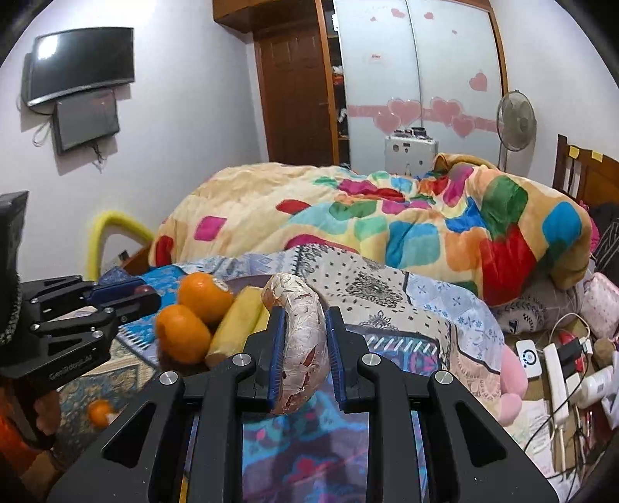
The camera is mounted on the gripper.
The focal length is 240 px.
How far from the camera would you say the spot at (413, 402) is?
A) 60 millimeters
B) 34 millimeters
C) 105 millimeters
A
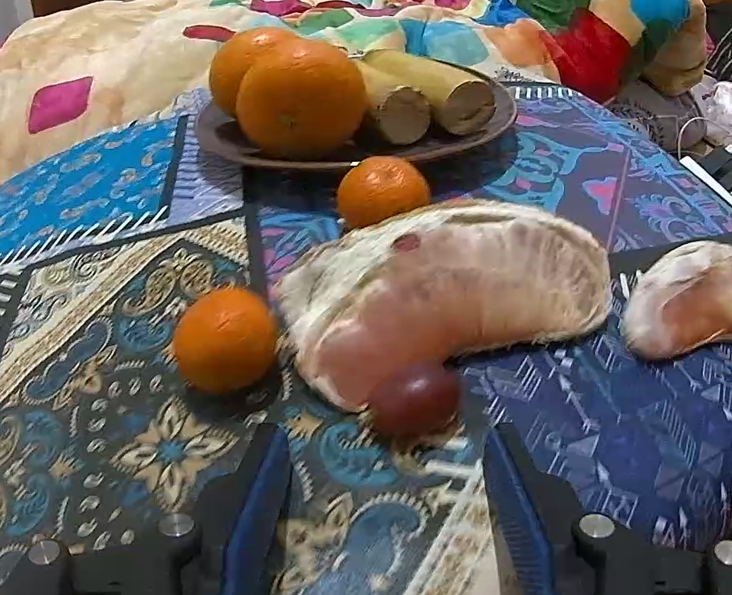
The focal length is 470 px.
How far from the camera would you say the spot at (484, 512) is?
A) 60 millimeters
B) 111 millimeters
B
